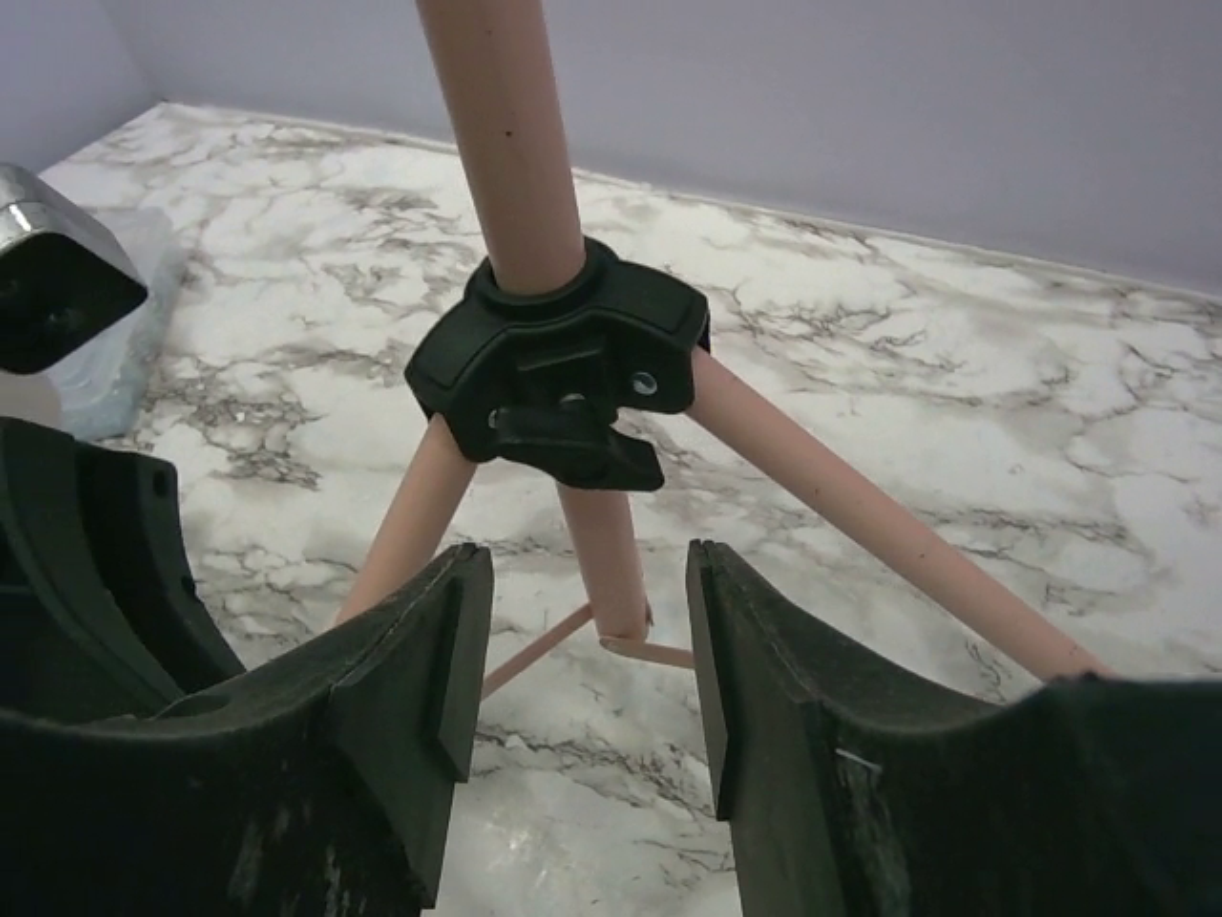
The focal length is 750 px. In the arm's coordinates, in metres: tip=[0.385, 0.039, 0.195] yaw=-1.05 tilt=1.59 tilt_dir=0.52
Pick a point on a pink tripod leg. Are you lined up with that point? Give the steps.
Pink tripod leg: pixel (728, 409)
Spot straight below the gripper: (650, 828)
Gap right in the picture ≈ 0.031 m
Gap up in the picture ≈ 0.025 m
Picture right, in the arm's axes = (cos(yaw), sin(yaw)) = (cos(-1.05), sin(-1.05)) = (0.498, -0.867)
Picture up, in the arm's axes = (-sin(yaw), cos(yaw)) = (0.867, 0.498)
Move = gap right × picture right + gap up × picture up = 0.031 × (0.498, -0.867) + 0.025 × (0.867, 0.498) = (0.037, -0.014) m
Goal = tip + move = (0.385, 0.039) + (0.037, -0.014) = (0.422, 0.025) m
Distance to move = √(0.037² + (-0.014)²) = 0.040 m
Lined up (within 0.02 m)? 0.040 ≥ 0.02, so no
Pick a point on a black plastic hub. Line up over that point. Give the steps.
Black plastic hub: pixel (527, 377)
Spot straight below the gripper: (650, 828)
Gap right in the picture ≈ -0.008 m
Gap up in the picture ≈ 0.026 m
Picture right, in the arm's axes = (cos(yaw), sin(yaw)) = (cos(-1.05), sin(-1.05)) = (0.498, -0.867)
Picture up, in the arm's axes = (-sin(yaw), cos(yaw)) = (0.867, 0.498)
Move = gap right × picture right + gap up × picture up = -0.008 × (0.498, -0.867) + 0.026 × (0.867, 0.498) = (0.019, 0.020) m
Goal = tip + move = (0.385, 0.039) + (0.019, 0.020) = (0.404, 0.059) m
Distance to move = √(0.019² + 0.020²) = 0.028 m
Already lined up (within 0.02 m)? 0.028 ≥ 0.02, so no
